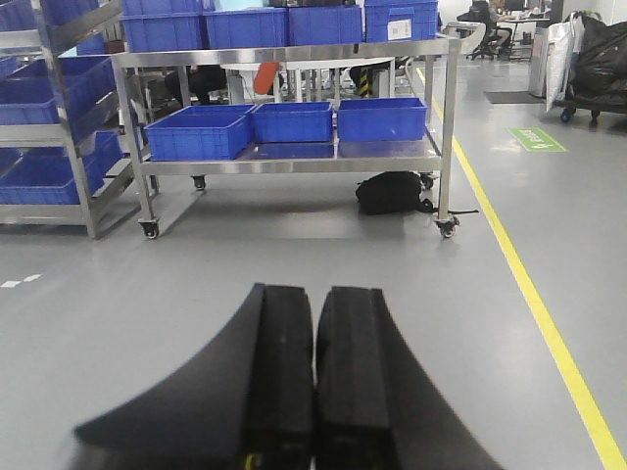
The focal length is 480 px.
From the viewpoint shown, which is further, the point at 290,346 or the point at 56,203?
the point at 56,203

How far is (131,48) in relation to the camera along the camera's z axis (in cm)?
206.2

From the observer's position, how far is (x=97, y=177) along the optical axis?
98.68 inches

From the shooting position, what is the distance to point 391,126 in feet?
7.788

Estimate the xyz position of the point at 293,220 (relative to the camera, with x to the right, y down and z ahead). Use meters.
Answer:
(-0.063, 0.043, 2.442)

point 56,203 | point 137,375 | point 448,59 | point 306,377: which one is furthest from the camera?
point 56,203

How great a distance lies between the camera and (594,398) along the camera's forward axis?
131.6cm

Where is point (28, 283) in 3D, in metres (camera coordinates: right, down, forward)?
(-1.155, 0.298, 2.022)

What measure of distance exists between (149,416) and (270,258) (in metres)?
2.040

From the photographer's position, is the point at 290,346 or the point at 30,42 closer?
the point at 290,346

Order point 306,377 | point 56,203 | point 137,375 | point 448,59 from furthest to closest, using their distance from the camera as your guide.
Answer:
point 56,203, point 448,59, point 137,375, point 306,377

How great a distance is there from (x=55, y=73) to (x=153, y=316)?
1136 mm

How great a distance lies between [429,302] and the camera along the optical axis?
174.1 cm

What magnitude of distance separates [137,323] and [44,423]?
1.478ft

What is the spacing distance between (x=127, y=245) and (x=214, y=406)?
237.7 cm

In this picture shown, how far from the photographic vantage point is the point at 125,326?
1699mm

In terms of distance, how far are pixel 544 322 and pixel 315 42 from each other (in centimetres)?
139.9

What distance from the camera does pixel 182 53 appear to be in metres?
1.990

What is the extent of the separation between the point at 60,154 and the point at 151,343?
1.417 metres

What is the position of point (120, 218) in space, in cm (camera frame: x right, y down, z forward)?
(-99.1, 3.5, 258.0)

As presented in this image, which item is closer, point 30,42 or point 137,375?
point 137,375

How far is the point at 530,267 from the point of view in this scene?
6.360 ft

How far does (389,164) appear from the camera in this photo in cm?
211.4
